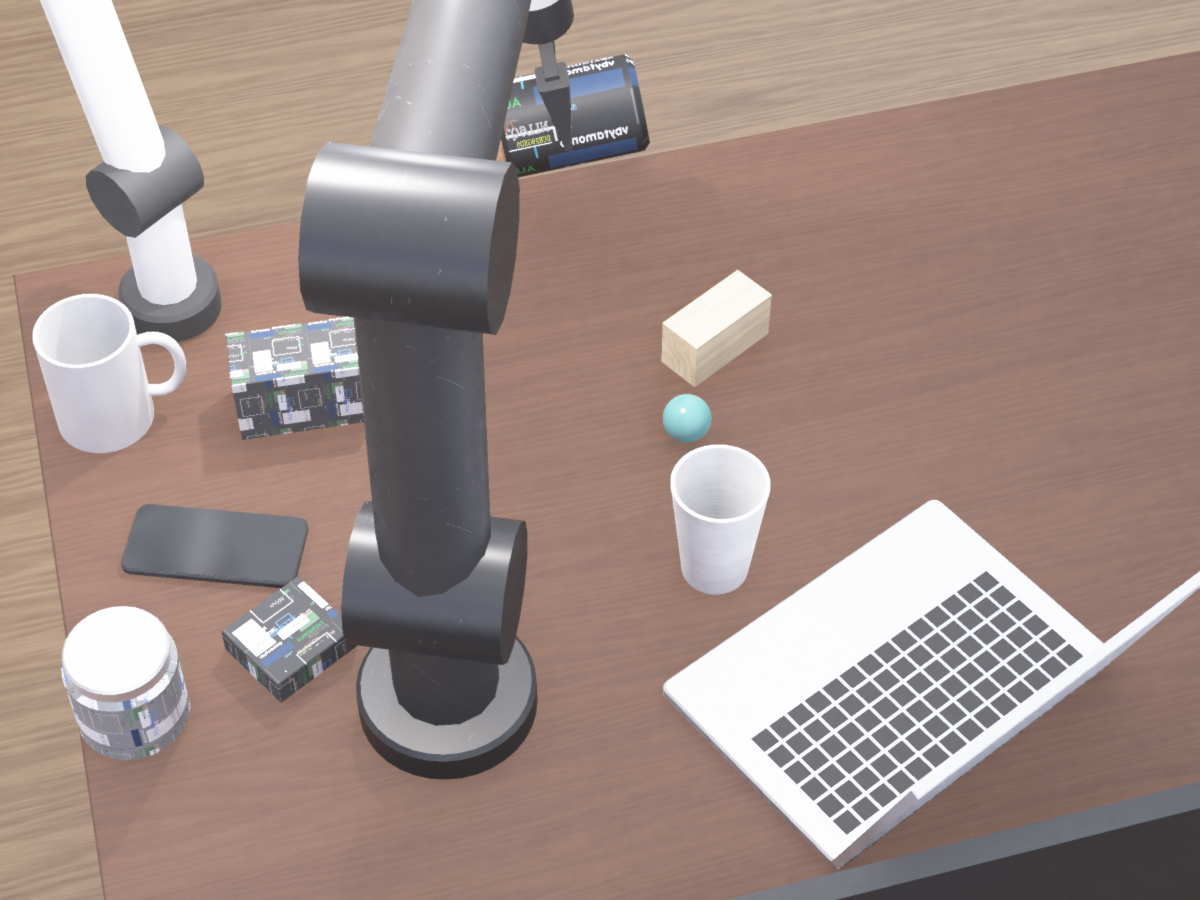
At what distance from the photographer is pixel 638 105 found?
196.9cm

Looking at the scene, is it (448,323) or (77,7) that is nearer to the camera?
(448,323)

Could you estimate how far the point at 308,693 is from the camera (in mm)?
1788

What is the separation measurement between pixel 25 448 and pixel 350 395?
44.07 inches

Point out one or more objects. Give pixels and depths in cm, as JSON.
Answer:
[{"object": "phone", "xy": [215, 545], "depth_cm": 187.4}, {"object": "mug", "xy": [106, 387], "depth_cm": 188.9}]

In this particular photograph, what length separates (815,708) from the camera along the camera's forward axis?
1764 millimetres

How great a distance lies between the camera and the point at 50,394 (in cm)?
191.6

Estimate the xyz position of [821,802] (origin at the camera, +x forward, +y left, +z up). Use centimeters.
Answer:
(170.9, -17.2, -27.3)

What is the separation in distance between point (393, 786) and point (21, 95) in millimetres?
1957

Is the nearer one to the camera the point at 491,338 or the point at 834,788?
the point at 834,788

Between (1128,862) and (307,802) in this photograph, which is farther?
(307,802)

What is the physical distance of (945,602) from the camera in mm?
1830

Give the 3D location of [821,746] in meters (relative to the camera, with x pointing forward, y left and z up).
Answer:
(1.741, -0.175, -0.234)

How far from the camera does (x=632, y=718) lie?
1.77m

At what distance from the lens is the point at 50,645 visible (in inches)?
107.03

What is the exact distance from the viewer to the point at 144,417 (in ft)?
6.41

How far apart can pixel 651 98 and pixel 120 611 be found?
1824 millimetres

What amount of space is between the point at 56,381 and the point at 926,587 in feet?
2.49
